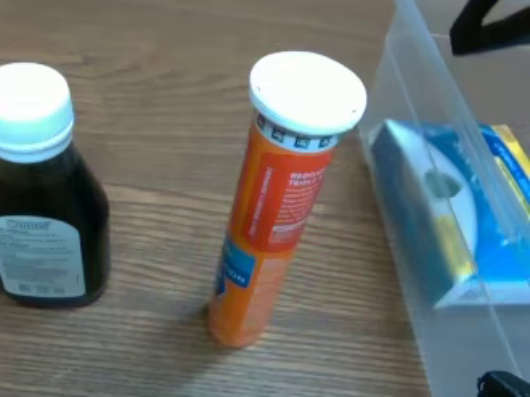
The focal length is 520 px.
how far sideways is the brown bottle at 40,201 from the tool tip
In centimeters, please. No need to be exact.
Left by 6 centimeters
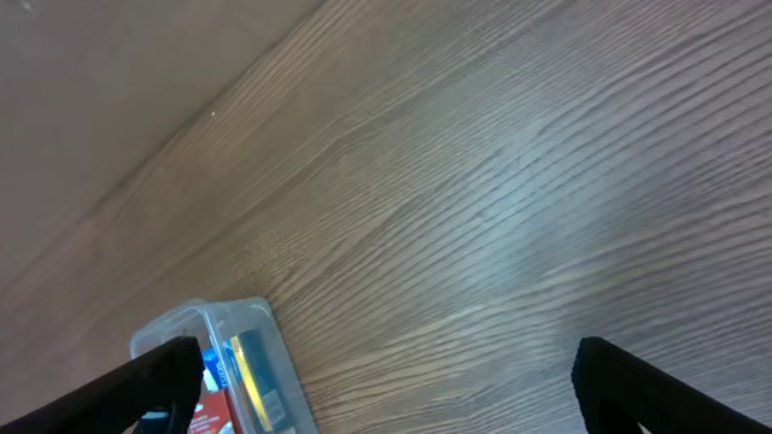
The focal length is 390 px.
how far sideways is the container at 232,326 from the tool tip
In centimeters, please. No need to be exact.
Left by 16 centimeters
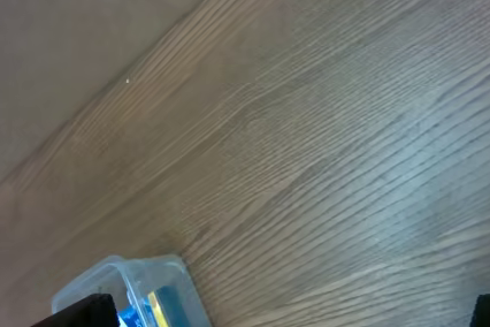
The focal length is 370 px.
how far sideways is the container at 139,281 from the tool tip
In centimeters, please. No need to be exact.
Left by 16 centimeters
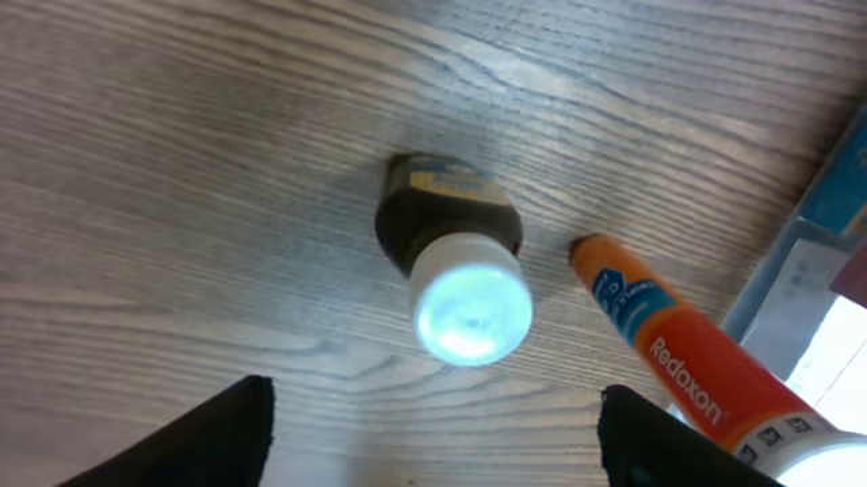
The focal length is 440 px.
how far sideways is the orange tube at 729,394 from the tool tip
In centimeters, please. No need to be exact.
Right by 8 centimeters
